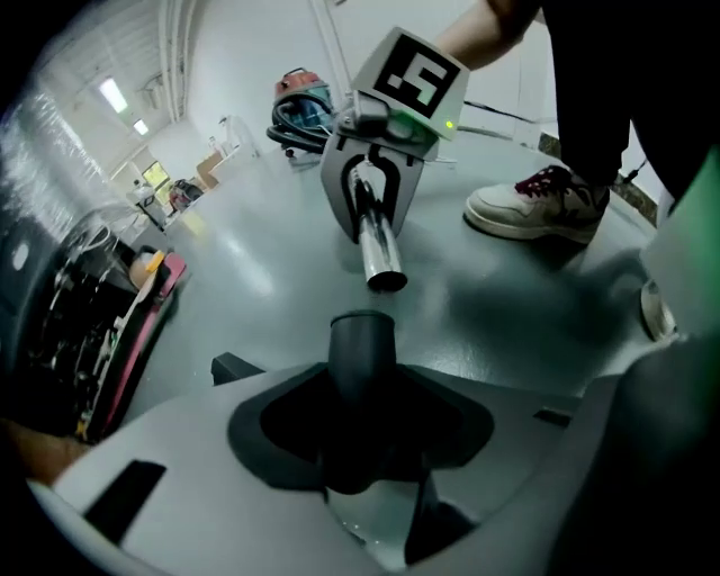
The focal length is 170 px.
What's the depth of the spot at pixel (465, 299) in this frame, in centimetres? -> 18.4cm.
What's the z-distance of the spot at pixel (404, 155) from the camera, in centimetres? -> 14.5cm.
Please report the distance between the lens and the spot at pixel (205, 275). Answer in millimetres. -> 332mm.
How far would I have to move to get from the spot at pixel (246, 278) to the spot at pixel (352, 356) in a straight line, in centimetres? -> 28.9cm.
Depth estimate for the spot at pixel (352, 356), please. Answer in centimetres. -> 8.6cm.
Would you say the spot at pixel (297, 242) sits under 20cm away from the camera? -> No.
